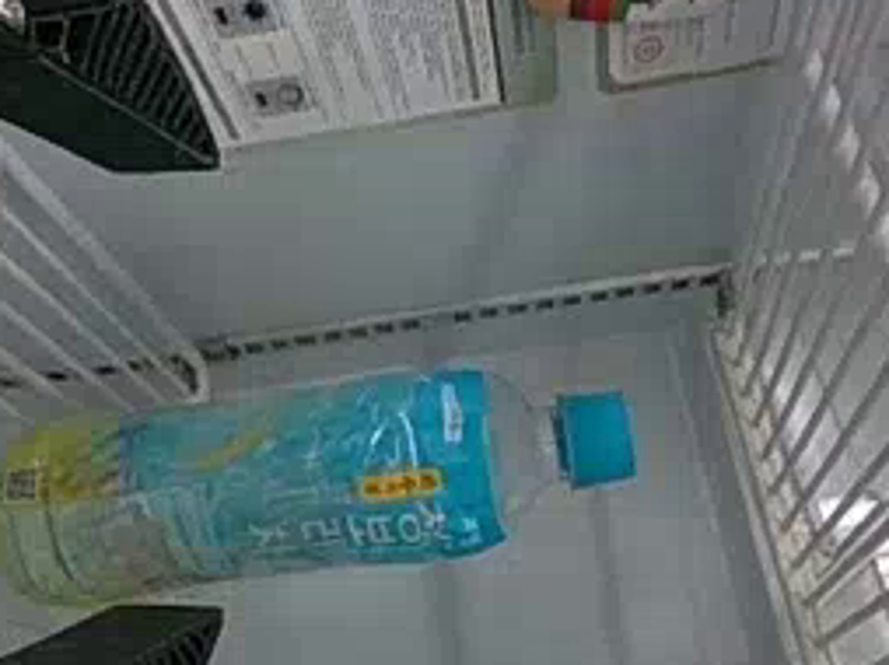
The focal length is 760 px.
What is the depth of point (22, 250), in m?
0.286
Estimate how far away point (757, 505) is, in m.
0.358
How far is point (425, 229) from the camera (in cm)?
34.1
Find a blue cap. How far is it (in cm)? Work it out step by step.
Location: (593, 428)
Opposite edges: (587, 393), (600, 480)
Size in pixels = √((600 − 587)² + (480 − 393)²) = 88 px
Physical size ≈ 2.7 cm
Depth = focal length × physical size / size in pixels = 760 × 2.7 / 88 = 23.3 cm
